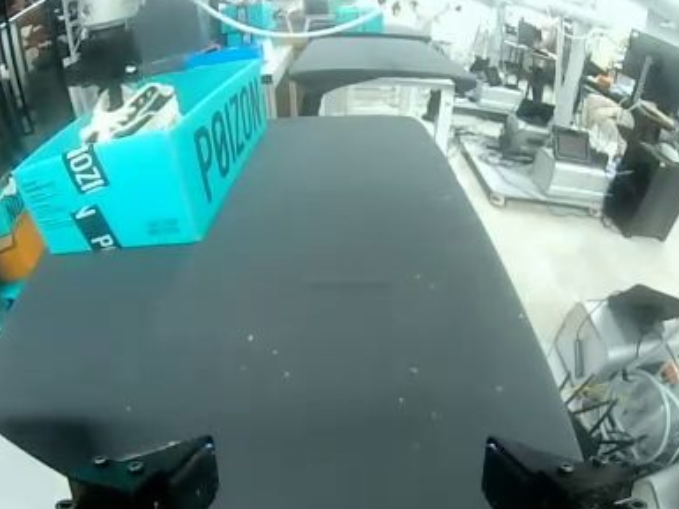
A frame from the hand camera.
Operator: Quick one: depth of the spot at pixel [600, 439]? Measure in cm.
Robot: 73.9
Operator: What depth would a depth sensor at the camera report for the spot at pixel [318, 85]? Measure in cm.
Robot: 128.8
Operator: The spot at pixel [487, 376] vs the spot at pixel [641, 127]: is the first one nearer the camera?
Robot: Yes
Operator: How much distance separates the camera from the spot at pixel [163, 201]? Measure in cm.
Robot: 40.6
